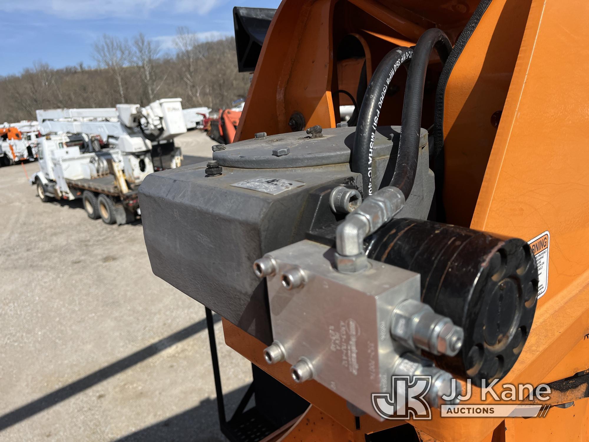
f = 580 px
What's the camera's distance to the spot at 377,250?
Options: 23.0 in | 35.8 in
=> 23.0 in
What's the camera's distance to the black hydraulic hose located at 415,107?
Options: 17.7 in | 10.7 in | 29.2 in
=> 29.2 in
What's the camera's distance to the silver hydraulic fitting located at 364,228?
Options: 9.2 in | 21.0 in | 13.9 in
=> 21.0 in
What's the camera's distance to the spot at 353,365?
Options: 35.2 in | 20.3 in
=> 20.3 in
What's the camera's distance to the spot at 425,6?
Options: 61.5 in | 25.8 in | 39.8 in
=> 39.8 in
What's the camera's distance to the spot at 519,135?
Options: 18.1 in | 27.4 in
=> 27.4 in
